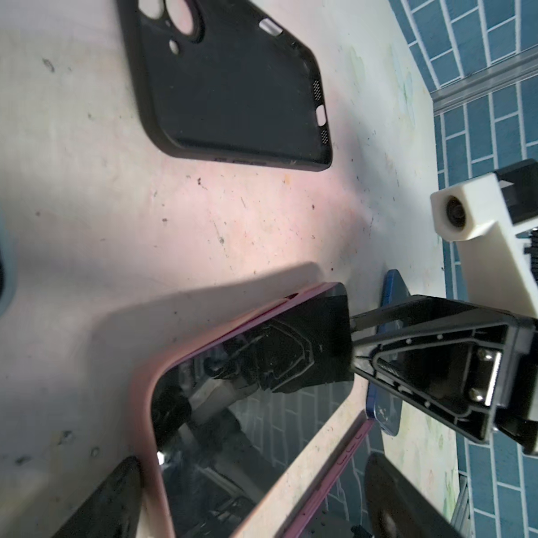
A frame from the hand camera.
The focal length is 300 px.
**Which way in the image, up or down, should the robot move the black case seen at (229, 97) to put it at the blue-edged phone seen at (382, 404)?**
down

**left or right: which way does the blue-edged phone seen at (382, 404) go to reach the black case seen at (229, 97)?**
left

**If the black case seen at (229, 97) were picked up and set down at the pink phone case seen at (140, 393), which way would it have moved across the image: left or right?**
left

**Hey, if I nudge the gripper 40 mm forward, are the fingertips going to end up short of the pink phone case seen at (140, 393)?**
No.

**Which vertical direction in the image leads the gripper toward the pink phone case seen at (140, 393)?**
up

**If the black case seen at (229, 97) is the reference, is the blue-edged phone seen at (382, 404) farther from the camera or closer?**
farther

